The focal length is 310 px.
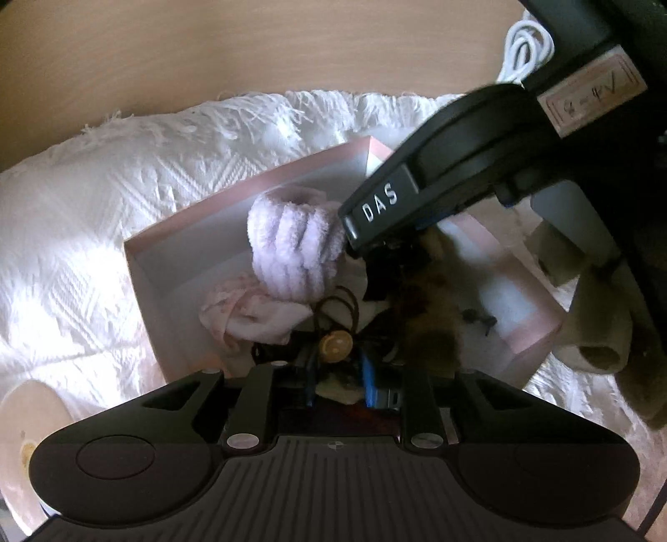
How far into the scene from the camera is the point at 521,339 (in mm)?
193

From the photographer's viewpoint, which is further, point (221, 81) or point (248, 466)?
point (221, 81)

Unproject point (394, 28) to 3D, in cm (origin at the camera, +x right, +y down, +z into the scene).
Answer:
(5.5, -22.4, 20.5)

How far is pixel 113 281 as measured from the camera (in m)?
0.194

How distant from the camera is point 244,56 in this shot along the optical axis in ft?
0.649

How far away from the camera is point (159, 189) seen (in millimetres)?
195

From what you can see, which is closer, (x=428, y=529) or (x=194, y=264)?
(x=428, y=529)

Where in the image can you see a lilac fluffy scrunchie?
(292, 247)

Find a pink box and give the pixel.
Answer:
[137,267]

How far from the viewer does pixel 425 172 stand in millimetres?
105

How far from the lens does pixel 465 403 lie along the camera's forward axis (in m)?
0.076

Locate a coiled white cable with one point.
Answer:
[525, 54]

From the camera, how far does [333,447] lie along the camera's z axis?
0.058m

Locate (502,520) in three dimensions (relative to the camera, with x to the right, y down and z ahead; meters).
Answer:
(0.028, 0.041, 0.034)

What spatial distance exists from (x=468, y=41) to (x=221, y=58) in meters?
0.239

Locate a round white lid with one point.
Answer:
(28,437)

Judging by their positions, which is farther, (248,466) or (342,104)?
(342,104)

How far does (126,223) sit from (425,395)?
22.7 centimetres

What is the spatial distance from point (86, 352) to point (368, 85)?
0.340 m

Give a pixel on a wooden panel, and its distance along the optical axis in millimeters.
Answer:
(251, 50), 195 millimeters

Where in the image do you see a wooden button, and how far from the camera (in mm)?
[336,344], 127 mm

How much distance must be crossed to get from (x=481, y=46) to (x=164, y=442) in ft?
1.257

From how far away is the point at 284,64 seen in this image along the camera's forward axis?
0.216m
